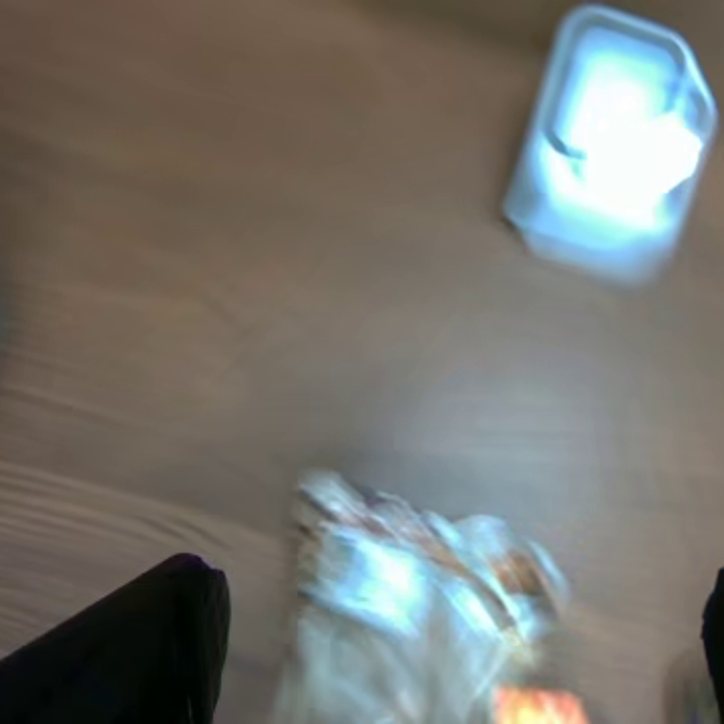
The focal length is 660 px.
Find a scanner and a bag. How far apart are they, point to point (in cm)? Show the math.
Scanner: pixel (614, 129), depth ≈ 40.2 cm
Bag: pixel (421, 606), depth ≈ 34.6 cm
Gap across the image ≈ 29.6 cm
Depth gap = 40.2 − 34.6 = 5.6 cm
Distance = √(gap across the image² + depth gap²) = √(29.6² + 5.6²) = 30.1 cm
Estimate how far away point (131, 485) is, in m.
0.383
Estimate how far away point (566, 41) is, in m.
0.407
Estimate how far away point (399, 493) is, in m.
0.405
